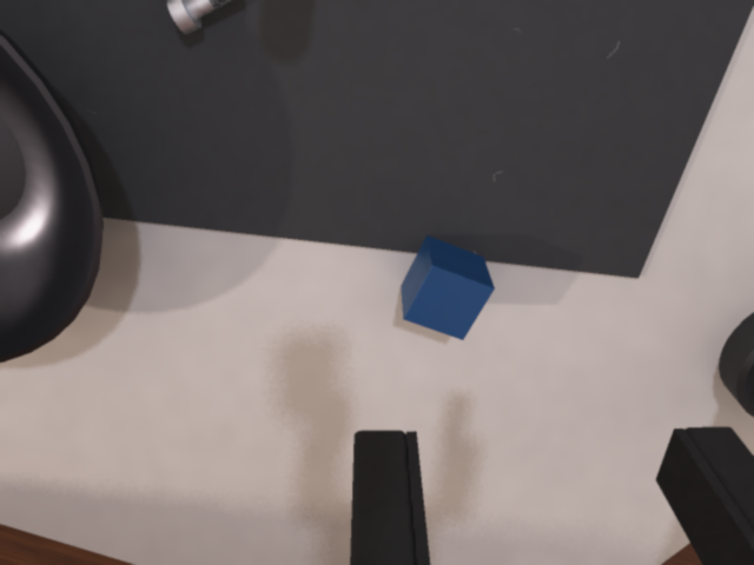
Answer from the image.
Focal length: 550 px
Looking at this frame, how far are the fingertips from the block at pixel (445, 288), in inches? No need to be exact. Approximately 6 inches.
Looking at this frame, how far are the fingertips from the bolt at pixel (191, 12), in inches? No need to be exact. Approximately 9 inches.
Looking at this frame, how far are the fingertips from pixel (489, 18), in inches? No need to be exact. Approximately 8 inches.
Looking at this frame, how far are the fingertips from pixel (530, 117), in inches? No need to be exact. Approximately 8 inches.
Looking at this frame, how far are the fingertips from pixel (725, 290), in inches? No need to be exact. Approximately 11 inches.
